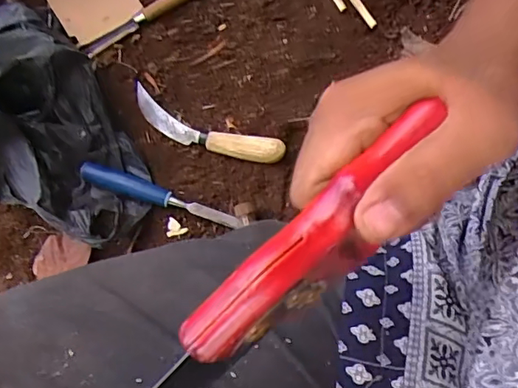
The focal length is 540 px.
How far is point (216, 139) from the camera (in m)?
0.63
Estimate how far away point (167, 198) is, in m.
0.60
